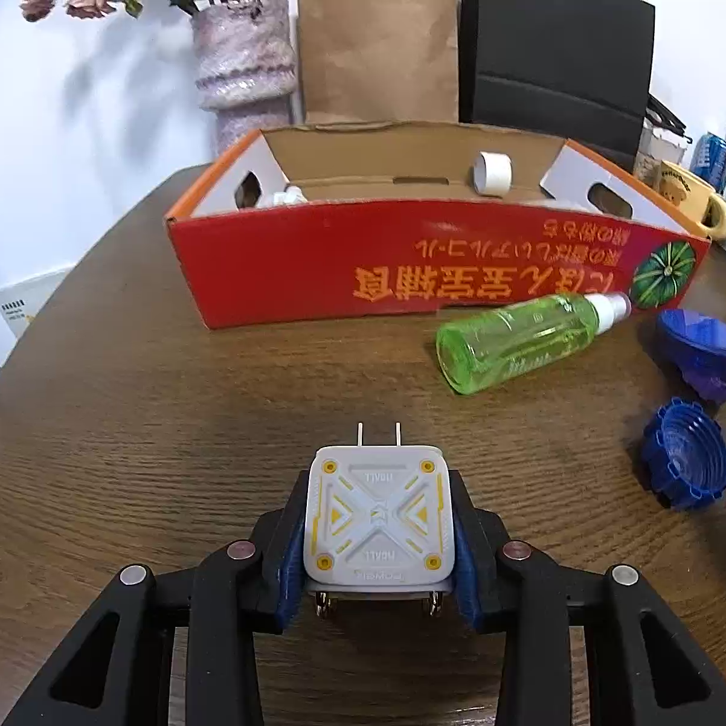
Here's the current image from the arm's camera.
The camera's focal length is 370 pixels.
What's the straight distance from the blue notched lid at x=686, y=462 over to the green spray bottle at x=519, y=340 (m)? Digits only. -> 0.108
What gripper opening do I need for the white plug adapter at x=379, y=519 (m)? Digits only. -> 0.038
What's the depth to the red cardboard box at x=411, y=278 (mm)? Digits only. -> 180
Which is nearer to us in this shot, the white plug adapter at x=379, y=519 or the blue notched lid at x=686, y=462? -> white plug adapter
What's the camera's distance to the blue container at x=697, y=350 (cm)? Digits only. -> 15.0
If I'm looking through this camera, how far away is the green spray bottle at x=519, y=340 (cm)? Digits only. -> 15.0
